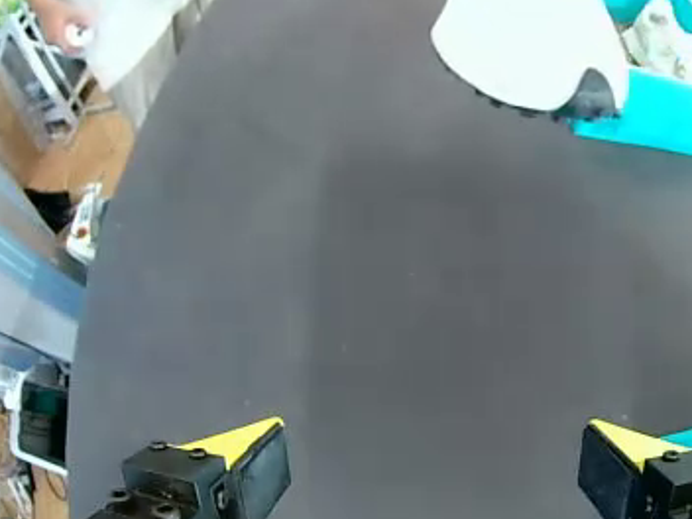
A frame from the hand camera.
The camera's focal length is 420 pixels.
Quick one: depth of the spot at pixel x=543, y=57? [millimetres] Approx. 174 millimetres.
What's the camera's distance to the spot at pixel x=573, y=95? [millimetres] Approx. 169 millimetres.
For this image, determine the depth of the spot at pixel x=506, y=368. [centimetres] Approx. 37.7 centimetres.
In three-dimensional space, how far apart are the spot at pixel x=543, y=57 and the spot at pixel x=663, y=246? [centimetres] Approx. 39.2 centimetres.
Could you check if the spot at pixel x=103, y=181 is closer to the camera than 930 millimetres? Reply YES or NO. NO.
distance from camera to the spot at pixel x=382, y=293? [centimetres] Approx. 42.5 centimetres.
